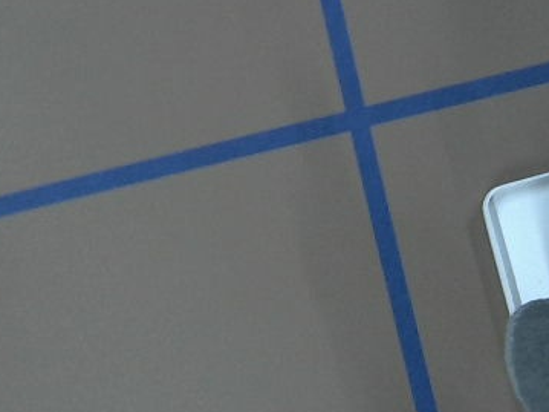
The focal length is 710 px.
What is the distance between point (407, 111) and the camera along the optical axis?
343 millimetres

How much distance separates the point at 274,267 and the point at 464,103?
12.2cm

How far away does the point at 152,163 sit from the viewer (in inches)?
13.75

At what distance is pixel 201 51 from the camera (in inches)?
13.69

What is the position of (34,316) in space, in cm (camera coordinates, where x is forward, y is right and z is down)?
(35.2, -11.5, 5.2)

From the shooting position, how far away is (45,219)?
352 millimetres

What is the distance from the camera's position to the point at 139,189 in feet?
1.147

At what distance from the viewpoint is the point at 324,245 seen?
1.132 ft

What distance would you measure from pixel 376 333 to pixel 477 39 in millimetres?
152

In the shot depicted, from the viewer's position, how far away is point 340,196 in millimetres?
345

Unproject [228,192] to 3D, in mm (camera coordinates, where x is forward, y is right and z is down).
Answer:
(347, -22, -7)

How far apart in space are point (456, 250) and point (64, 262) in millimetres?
189

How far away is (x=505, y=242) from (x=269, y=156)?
12.1cm

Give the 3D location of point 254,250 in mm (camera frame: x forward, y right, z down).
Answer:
(347, -9, 21)

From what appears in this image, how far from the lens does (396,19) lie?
0.343 meters

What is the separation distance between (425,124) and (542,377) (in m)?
0.139

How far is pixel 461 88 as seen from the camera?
0.341 metres

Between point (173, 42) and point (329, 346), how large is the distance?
0.545 feet
